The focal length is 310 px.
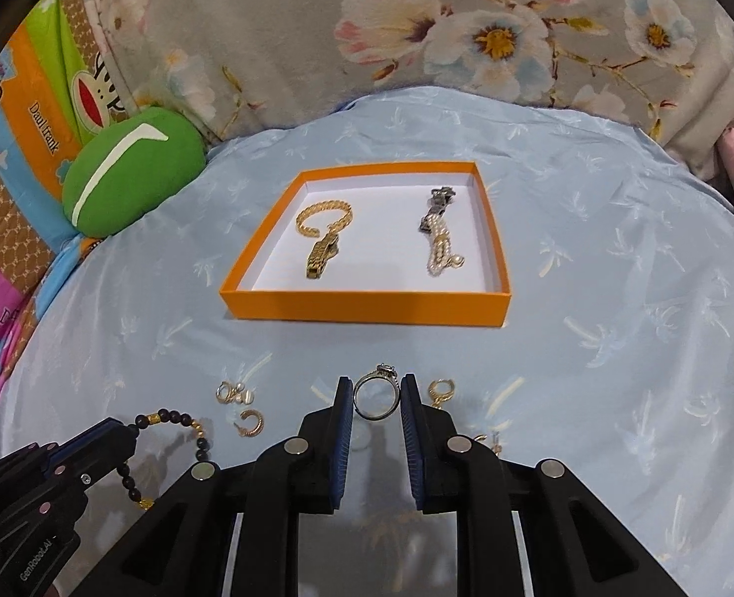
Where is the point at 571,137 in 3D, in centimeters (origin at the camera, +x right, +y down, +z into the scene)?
(30.2, -24.5, 33.8)

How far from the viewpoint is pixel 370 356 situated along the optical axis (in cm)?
19.8

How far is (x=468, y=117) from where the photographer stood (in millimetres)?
385

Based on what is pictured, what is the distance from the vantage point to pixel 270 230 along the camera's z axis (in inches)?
11.47

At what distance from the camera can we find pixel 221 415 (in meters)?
0.181

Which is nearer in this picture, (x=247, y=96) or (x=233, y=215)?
(x=233, y=215)

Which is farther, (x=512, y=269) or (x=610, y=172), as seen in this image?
(x=610, y=172)

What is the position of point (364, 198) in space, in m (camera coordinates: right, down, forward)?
(-0.004, -0.114, 0.336)

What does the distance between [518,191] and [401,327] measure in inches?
9.03

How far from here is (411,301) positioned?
0.191 metres

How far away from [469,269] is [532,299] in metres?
0.057

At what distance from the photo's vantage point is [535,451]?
0.443 ft

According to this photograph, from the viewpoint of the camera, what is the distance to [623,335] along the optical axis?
0.549 feet

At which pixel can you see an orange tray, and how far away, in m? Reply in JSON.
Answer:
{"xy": [366, 309], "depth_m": 0.204}

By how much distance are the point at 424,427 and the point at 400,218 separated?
24.5 centimetres

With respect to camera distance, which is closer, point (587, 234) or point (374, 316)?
point (374, 316)

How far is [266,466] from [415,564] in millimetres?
107

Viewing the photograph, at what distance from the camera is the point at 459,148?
0.380 m
